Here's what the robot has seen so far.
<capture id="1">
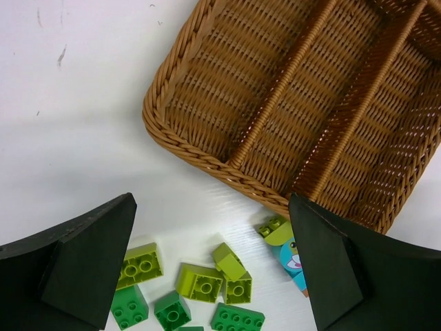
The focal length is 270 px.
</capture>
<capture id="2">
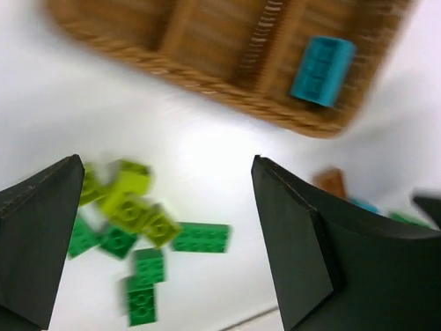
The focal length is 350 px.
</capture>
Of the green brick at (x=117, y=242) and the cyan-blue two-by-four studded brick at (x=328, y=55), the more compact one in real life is the green brick.
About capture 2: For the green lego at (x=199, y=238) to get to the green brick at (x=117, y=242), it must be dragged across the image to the left.
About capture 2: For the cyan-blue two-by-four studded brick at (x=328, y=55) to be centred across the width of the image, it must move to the left.
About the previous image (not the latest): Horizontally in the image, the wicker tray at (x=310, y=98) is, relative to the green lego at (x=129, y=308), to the right.
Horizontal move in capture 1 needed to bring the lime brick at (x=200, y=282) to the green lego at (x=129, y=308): left.
